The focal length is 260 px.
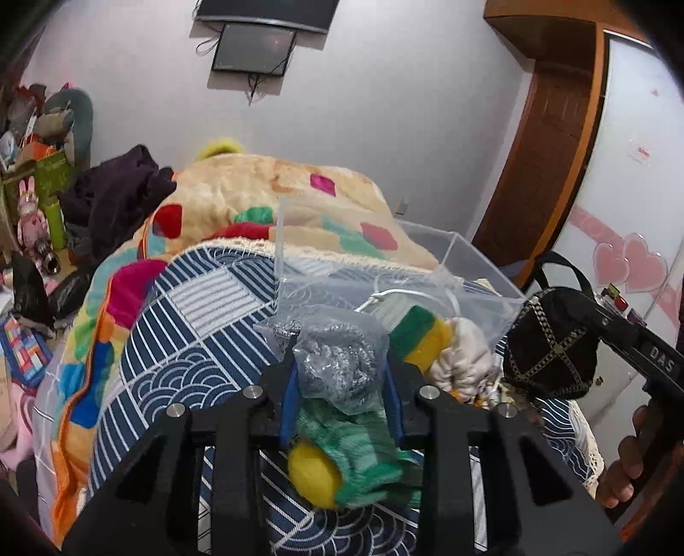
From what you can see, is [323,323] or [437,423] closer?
[437,423]

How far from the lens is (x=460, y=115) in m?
1.54

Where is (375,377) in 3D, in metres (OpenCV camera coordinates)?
(0.014, 0.042, 0.105)

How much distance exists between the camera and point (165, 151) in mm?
1114

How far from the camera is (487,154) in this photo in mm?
1826

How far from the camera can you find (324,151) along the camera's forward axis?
1470mm

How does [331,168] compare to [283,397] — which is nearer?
[283,397]

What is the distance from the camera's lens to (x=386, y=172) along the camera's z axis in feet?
5.54

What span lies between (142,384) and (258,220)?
472 mm

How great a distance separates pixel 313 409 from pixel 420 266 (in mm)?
321

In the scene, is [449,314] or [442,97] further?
[442,97]

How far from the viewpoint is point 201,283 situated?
0.24 metres

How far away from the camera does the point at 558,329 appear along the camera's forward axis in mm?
142

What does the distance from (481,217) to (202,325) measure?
2.46 metres

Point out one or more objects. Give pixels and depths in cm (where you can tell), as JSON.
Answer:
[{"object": "beige blanket", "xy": [274, 205]}, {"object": "yellow ball", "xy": [313, 474], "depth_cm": 10.2}, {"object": "green-yellow sponge", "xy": [417, 335], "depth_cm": 17.1}]

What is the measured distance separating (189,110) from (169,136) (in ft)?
0.60

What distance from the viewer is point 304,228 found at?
0.33m

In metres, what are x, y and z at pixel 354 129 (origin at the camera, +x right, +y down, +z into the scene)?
(0.071, -0.900, 1.433)
